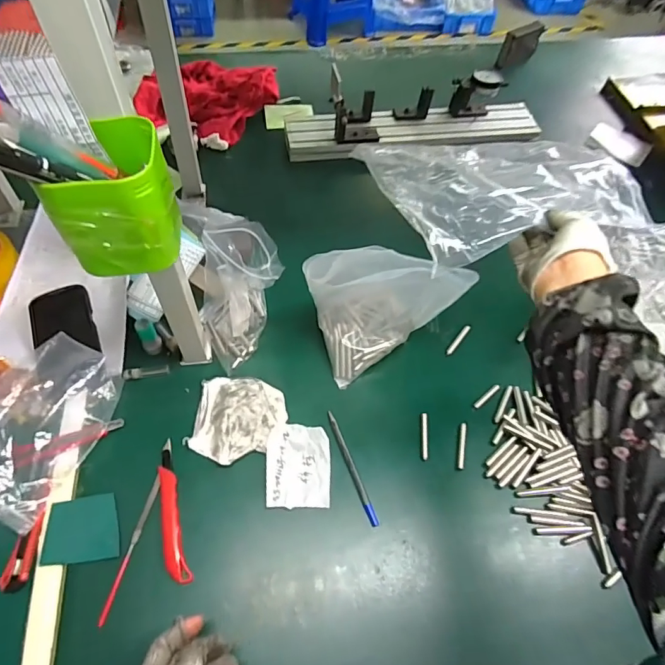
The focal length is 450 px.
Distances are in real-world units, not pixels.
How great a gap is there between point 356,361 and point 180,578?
31.9cm

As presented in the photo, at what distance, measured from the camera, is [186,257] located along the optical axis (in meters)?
0.605

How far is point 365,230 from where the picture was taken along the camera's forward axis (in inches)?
26.28

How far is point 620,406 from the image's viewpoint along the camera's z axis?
1.035ft

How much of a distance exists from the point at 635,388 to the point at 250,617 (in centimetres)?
40.5

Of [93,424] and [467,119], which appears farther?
[467,119]

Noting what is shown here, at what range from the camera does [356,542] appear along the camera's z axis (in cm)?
50.7

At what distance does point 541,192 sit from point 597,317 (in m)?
0.194

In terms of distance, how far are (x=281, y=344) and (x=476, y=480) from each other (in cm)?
29.9

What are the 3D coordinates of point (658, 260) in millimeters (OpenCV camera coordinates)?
(476, -106, 690)

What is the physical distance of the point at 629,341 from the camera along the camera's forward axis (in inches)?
13.34

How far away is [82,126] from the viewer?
0.274 metres

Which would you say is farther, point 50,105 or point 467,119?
point 467,119

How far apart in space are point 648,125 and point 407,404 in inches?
35.25

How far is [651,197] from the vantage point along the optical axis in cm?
107.3

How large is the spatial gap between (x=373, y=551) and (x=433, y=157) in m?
0.441

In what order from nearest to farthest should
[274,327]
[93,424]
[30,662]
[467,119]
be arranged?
[30,662]
[93,424]
[274,327]
[467,119]

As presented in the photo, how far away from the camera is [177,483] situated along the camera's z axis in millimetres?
518

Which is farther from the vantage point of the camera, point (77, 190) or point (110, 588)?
point (110, 588)

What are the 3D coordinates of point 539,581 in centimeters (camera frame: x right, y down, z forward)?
(21.9, 26.6, 49.6)

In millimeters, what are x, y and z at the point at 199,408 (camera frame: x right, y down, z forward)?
(-169, 96, 563)

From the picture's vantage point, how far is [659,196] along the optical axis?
41.62 inches

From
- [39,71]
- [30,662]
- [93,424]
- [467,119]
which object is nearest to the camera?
[39,71]
